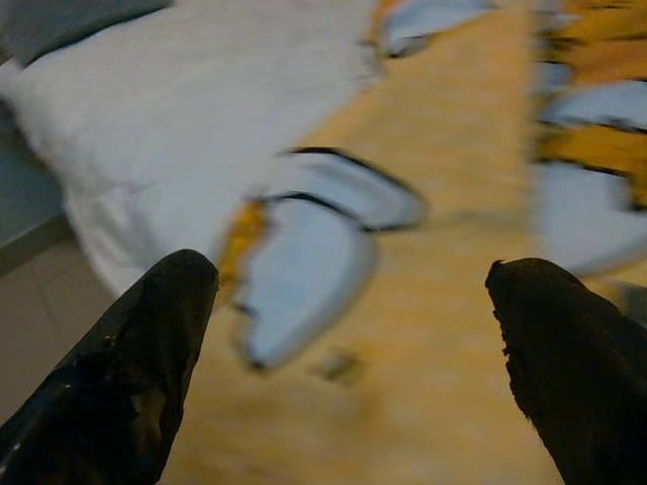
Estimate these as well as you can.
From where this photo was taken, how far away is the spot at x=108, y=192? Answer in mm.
485mm.

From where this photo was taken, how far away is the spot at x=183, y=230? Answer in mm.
386mm.

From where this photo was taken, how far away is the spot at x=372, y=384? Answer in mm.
219mm.

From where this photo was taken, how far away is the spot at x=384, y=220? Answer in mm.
281mm.

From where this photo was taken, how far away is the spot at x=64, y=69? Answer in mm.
851mm.

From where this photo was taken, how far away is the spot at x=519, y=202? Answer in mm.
283mm.

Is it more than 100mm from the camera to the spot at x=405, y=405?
Yes.

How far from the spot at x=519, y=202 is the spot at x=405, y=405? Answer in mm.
162mm.

